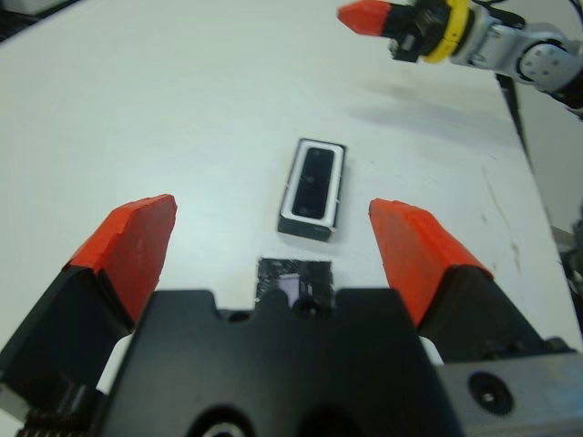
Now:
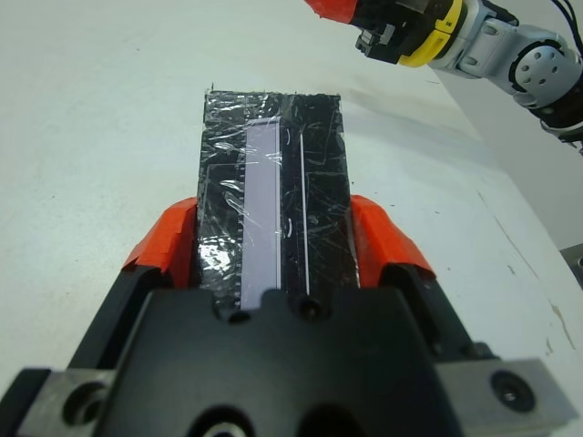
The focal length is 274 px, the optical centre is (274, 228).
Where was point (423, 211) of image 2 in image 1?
[421, 179]
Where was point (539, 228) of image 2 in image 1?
[534, 193]
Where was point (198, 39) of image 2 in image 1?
[271, 59]
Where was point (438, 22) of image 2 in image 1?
[446, 33]
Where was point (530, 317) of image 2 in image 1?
[484, 249]
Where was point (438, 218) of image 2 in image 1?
[432, 184]
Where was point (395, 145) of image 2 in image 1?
[416, 129]
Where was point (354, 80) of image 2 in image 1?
[396, 74]
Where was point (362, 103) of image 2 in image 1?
[396, 95]
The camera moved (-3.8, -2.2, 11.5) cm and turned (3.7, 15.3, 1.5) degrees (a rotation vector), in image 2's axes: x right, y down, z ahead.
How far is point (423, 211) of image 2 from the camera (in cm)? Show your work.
In image 1: (421, 179)
Lens distortion: small
Without the rotation = (421, 179) rotated by (-3.7, -15.3, -1.5) degrees = (335, 198)
Disparity in x = 335 − 423 = -88 px
Pixels from centre = 335 − 274 = 61 px
Depth = (focal length × move right − pixels from centre × move ahead) ÷ disparity = (274 × (-3.8) − 61 × 11.5) ÷ (-88) = (-1041.2 − 701.5) ÷ (-88) = -1742.7 ÷ (-88) = 19.8 cm
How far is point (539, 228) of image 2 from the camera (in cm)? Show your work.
In image 1: (534, 193)
Lens distortion: small
Without the rotation = (534, 193) rotated by (-3.7, -15.3, -1.5) degrees = (419, 211)
Disparity in x = 419 − 539 = -120 px
Pixels from centre = 419 − 274 = 145 px
Depth = (focal length × move right − pixels from centre × move ahead) ÷ disparity = (274 × (-3.8) − 145 × 11.5) ÷ (-120) = (-1041.2 − 1667.5) ÷ (-120) = -2708.7 ÷ (-120) = 22.6 cm
